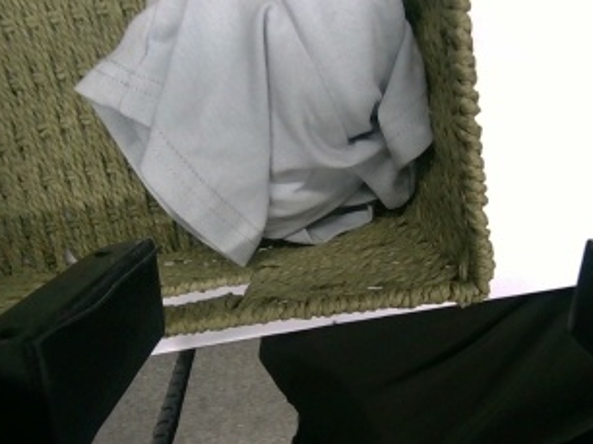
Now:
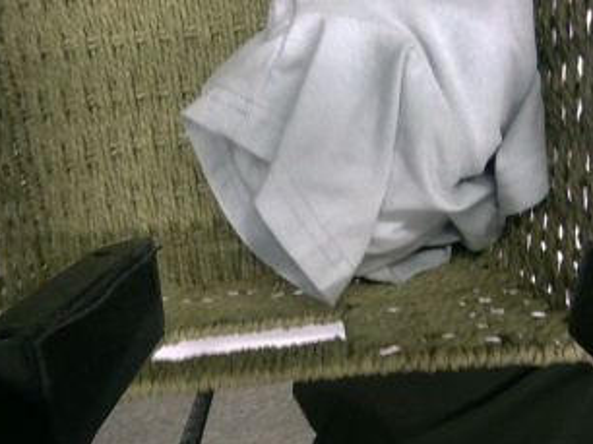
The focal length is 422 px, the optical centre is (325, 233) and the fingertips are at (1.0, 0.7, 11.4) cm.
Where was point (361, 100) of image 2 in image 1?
[231, 63]
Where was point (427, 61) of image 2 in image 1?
[289, 19]
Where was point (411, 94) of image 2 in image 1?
[276, 53]
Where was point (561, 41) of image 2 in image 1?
out of view
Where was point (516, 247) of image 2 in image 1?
[424, 202]
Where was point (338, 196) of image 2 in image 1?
[222, 160]
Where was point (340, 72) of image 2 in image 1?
[208, 37]
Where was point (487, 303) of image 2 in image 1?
[386, 256]
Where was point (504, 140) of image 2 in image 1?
[384, 94]
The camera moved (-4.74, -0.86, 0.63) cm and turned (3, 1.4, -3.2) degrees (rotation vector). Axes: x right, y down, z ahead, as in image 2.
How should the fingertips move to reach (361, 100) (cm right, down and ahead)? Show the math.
Same point in image 1: (231, 63)
Lens distortion: small
Corrected for the turn = (231, 63) rotated by (-3, -1.4, 3.2) degrees = (231, 82)
Parallax in x = 231 - 361 = -130 px
Pixels from centre = 231 - 325 = -94 px
Depth = (focal length × move right - pixels from centre × move ahead) / parallax = (422 × (-4.74) - (-94) × 0.63) / (-130) = (-2000.28 - (-59.22)) / (-130) = -1941.06 / (-130) = 14.9 cm
Right of the camera = (x - centre x) × depth / focal length = (361 - 325) × 14.9 / 422 = 1.3 cm
Down from the camera = (y - centre y) × depth / focal length = (100 - 233) × 14.9 / 422 = -4.7 cm
From the fingertips = (right, down, depth) - fingertips = (1.3, -4.7, 14.9) - (1.0, 0.7, 11.4) = (0.3, -5.4, 3.5) cm
Is that point where the fingertips would close? no
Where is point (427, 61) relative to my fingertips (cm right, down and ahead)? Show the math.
Same point in image 1: (289, 19)
Lens distortion: small
Corrected for the turn = (289, 19) rotated by (-3, -1.4, 3.2) degrees = (291, 44)
Parallax in x = 291 - 427 = -136 px
Pixels from centre = 291 - 325 = -34 px
Depth = (focal length × move right - pixels from centre × move ahead) / parallax = (422 × (-4.74) - (-34) × 0.63) / (-136) = (-2000.28 - (-21.42)) / (-136) = -1978.86 / (-136) = 14.6 cm
Right of the camera = (x - centre x) × depth / focal length = (427 - 325) × 14.6 / 422 = 3.5 cm
Down from the camera = (y - centre y) × depth / focal length = (61 - 233) × 14.6 / 422 = -6.0 cm
From the fingertips = (right, down, depth) - fingertips = (3.5, -6.0, 14.6) - (1.0, 0.7, 11.4) = (2.5, -6.7, 3.2) cm
Is that point where the fingertips would close? no
